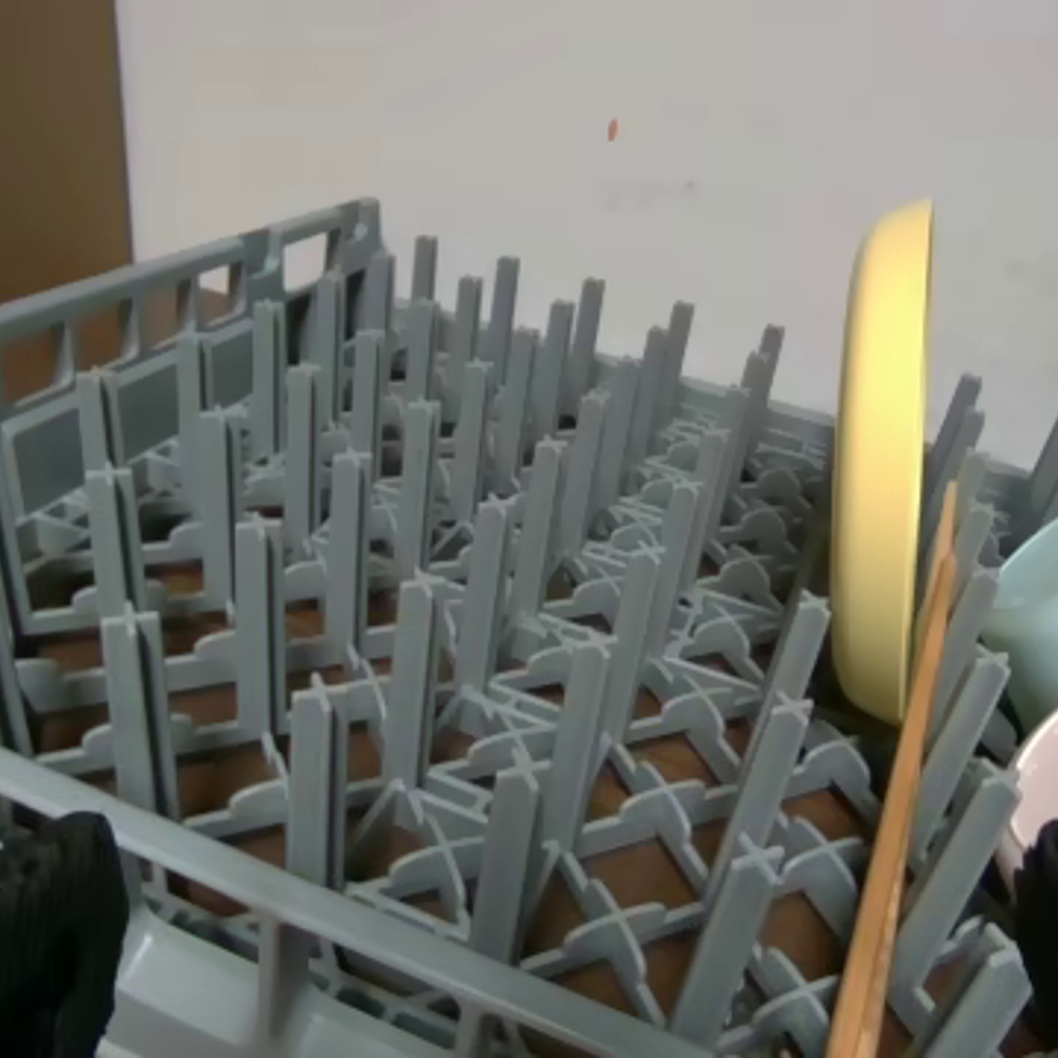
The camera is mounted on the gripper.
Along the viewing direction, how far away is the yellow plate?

25.8 centimetres.

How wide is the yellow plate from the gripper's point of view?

2.3 centimetres.

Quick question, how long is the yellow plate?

15.2 centimetres.

